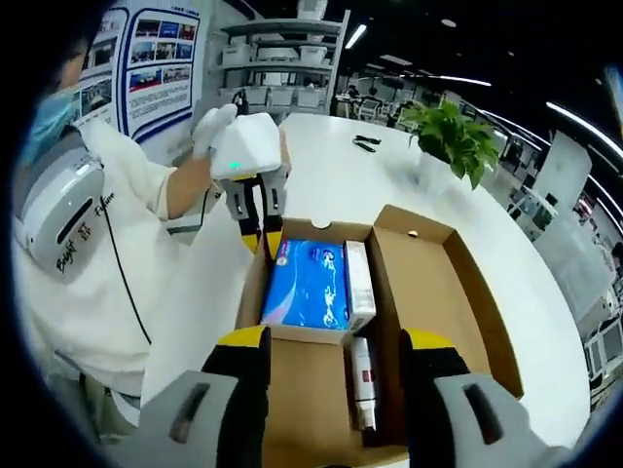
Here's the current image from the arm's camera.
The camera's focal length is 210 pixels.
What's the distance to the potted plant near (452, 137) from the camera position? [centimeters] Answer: Approx. 49.6 cm
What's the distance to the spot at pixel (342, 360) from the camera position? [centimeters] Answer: Approx. 22.8 cm
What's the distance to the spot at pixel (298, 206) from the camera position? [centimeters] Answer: Approx. 46.7 cm
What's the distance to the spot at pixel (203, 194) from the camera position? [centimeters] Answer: Approx. 34.5 cm
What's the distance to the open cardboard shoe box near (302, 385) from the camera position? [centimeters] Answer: Approx. 19.6 cm
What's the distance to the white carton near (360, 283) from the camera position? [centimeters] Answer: Approx. 24.7 cm
